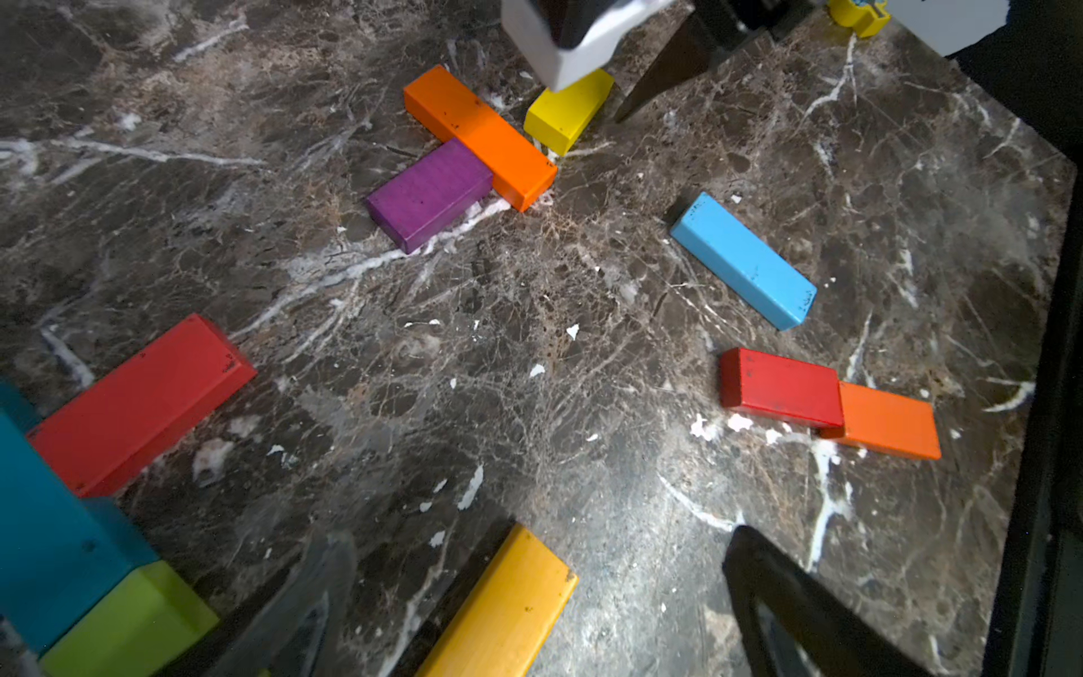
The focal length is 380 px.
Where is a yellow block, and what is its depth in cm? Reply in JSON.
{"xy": [491, 642], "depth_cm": 13.7}
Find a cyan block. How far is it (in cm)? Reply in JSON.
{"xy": [739, 257], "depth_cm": 21.7}
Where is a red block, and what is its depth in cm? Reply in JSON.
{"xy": [114, 429], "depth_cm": 13.4}
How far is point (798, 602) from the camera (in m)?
0.07
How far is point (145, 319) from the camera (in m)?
0.16
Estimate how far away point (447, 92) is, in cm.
21.0
